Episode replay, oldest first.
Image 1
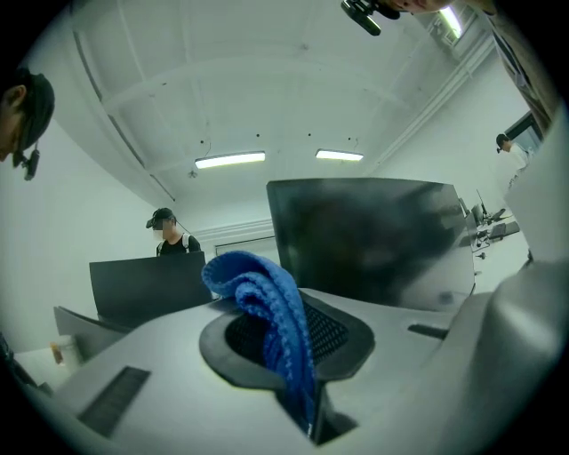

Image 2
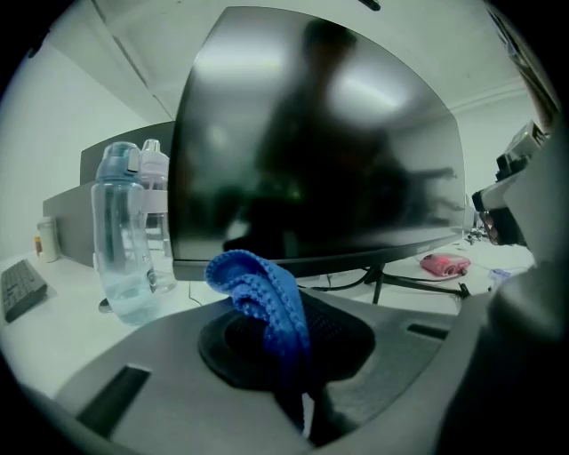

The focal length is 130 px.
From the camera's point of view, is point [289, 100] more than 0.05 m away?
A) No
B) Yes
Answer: B
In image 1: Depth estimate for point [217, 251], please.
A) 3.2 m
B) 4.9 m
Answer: A
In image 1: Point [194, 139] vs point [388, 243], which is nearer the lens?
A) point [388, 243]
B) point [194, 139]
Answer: A
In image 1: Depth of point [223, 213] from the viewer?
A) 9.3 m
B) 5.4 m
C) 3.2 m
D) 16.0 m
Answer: C
